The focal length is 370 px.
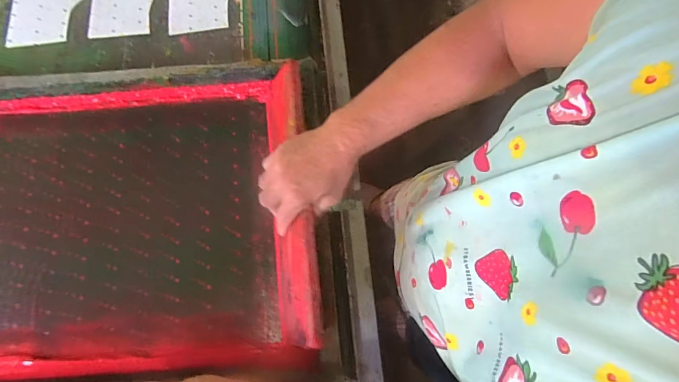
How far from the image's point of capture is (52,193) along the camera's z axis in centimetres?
60.5

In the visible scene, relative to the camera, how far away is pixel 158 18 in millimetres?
709

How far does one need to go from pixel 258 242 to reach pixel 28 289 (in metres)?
0.355

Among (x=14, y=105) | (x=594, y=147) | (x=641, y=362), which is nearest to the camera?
(x=641, y=362)

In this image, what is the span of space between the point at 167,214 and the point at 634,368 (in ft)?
1.931

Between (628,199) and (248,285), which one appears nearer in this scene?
(628,199)

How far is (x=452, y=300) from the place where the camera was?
0.385 m

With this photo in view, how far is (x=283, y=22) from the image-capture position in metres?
0.711

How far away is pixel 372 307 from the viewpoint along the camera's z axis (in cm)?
57.3

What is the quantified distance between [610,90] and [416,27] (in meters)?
2.023

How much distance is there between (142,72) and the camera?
62.5cm

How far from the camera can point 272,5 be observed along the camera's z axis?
0.717 metres

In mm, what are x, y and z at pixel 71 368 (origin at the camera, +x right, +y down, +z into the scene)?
(-387, 255, 538)

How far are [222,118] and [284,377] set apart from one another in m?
0.426

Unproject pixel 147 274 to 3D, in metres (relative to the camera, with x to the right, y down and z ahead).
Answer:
(-0.293, 0.127, 0.569)

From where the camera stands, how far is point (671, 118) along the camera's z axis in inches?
7.64

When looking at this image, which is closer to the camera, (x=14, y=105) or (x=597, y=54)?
(x=597, y=54)

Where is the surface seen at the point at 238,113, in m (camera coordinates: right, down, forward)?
(-0.176, -0.134, 0.648)

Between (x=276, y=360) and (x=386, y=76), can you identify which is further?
(x=276, y=360)

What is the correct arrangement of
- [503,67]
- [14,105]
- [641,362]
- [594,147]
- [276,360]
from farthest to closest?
[14,105] → [276,360] → [503,67] → [594,147] → [641,362]

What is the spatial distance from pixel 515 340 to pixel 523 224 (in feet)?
0.300

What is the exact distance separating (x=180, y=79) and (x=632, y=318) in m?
0.656

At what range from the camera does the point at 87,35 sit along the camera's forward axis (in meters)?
0.708
